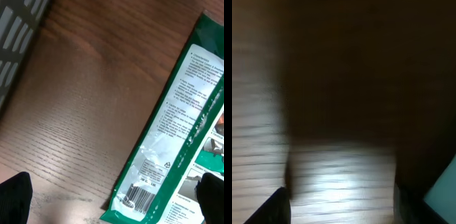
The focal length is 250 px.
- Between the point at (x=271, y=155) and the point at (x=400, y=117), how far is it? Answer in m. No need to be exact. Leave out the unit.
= 0.05
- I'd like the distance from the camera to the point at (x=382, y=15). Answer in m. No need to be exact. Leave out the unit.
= 0.08
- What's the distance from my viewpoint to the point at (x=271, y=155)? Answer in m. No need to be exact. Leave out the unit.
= 0.09
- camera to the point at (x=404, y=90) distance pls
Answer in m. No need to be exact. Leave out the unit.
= 0.08
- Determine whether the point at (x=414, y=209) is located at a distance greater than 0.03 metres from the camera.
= Yes.
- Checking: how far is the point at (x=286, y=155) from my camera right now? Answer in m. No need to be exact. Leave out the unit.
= 0.09
